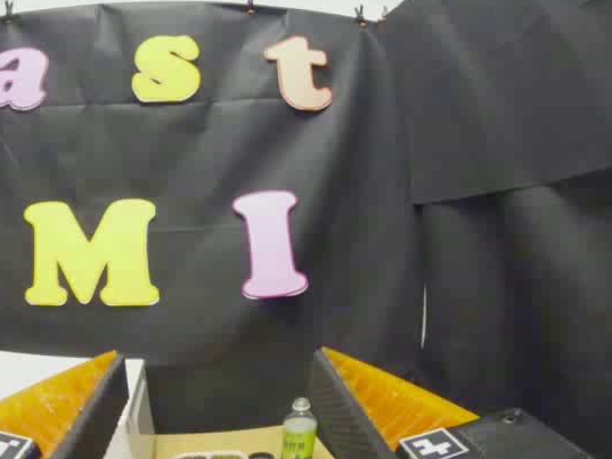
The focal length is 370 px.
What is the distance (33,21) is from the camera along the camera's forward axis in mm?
697

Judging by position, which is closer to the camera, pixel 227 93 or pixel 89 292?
pixel 89 292

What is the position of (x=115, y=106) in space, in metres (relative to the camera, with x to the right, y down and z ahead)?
(-0.483, -0.372, 0.808)

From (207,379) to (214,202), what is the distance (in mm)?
516

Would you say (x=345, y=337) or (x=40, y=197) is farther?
(x=345, y=337)

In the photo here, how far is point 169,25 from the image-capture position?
0.863 metres

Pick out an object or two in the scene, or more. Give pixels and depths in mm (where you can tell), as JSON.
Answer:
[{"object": "bottle", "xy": [299, 436], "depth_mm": 556}, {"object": "microwave oven", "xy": [10, 388]}]

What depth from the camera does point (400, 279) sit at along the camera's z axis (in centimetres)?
96.0

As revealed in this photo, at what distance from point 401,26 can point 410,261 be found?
30.83 inches

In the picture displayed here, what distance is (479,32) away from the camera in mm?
692

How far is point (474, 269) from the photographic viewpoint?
79.7cm

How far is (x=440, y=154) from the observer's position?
87.2 cm

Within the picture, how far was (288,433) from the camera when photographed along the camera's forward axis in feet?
1.854

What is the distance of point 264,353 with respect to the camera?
88.1 cm

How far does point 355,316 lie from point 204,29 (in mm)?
1018

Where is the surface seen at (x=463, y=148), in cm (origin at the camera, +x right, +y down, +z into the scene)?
(39.0, -20.7, 79.8)

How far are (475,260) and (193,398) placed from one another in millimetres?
787
